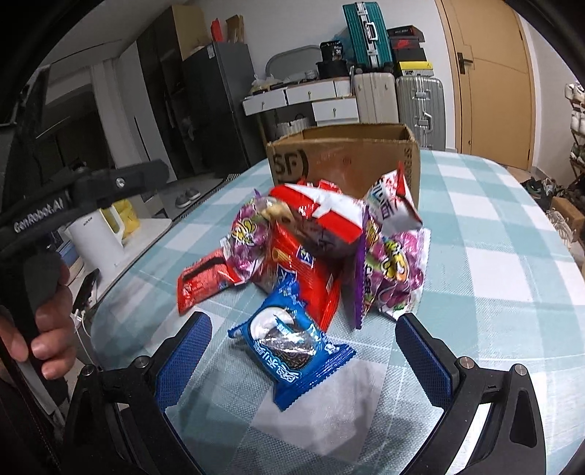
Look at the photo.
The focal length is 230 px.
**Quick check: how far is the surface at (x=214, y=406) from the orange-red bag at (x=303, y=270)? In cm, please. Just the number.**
13.0

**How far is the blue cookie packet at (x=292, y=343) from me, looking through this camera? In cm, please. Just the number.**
13.0

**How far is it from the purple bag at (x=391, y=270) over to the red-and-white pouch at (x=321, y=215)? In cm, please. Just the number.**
6.5

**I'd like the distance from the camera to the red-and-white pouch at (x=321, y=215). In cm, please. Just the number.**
16.2

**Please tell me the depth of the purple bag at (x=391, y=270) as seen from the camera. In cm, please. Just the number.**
15.3

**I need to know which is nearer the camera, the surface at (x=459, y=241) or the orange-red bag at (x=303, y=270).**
orange-red bag at (x=303, y=270)

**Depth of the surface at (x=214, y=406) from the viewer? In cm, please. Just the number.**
12.9

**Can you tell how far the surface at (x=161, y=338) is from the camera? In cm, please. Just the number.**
18.6

